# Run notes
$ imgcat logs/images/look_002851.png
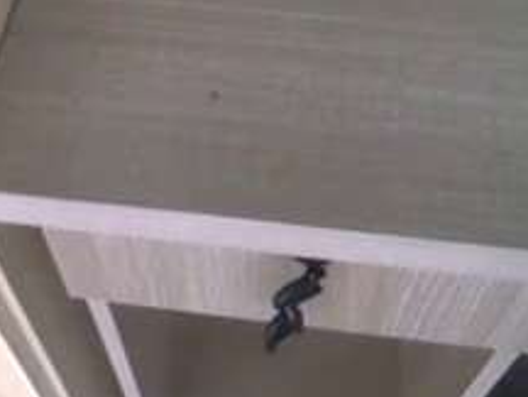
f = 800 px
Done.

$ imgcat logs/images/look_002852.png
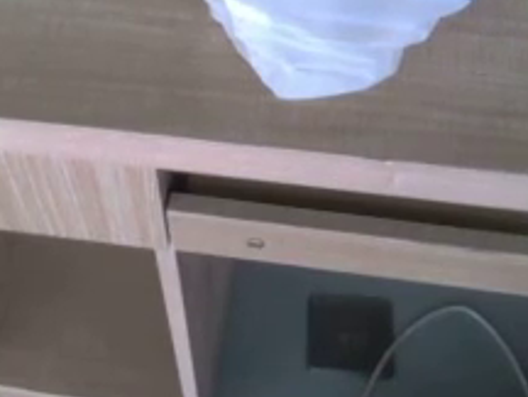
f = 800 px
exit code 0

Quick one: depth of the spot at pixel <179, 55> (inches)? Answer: 16.8 inches
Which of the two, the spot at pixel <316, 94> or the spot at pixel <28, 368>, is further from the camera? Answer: the spot at pixel <28, 368>
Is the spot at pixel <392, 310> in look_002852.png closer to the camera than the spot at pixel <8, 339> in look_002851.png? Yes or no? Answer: no
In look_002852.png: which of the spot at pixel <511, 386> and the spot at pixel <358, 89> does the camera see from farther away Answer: the spot at pixel <511, 386>
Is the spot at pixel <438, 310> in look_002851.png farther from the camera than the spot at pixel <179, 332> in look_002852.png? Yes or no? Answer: no
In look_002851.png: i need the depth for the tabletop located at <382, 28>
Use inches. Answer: 17.2 inches
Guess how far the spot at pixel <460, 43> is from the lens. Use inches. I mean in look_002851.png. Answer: 17.1 inches
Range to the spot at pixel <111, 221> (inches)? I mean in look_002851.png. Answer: 15.0 inches
